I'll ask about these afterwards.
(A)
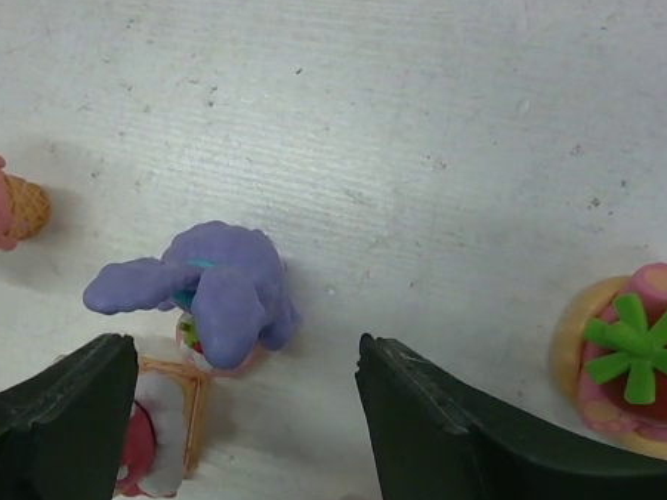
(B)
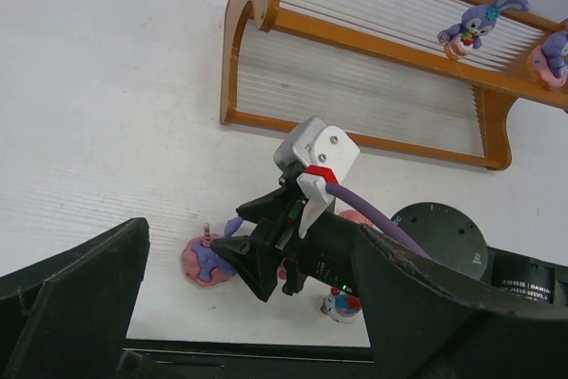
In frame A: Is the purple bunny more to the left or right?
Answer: left
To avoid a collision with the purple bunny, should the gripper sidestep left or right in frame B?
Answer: left
